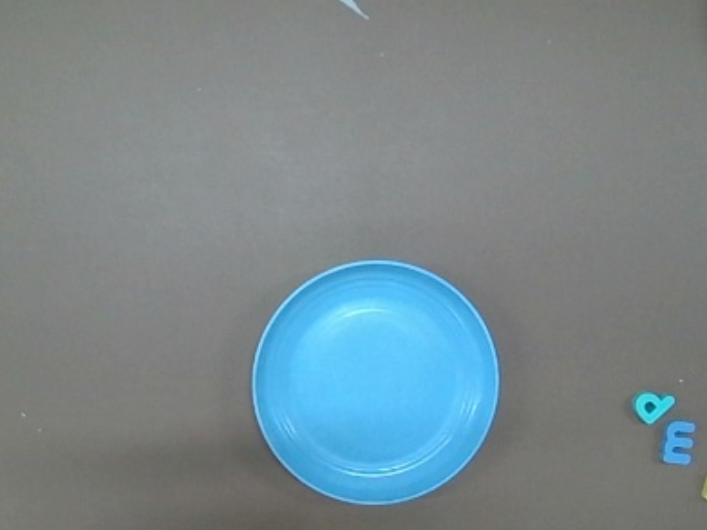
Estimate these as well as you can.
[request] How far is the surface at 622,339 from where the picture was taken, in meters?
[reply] approximately 0.599 meters
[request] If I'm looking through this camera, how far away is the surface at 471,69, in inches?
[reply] approximately 23.2 inches
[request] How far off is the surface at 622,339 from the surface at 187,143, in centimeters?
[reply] approximately 39.6 centimeters
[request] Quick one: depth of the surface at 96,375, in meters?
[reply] approximately 0.560 meters
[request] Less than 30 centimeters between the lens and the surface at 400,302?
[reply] no
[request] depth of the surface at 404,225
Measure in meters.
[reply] approximately 0.584 meters
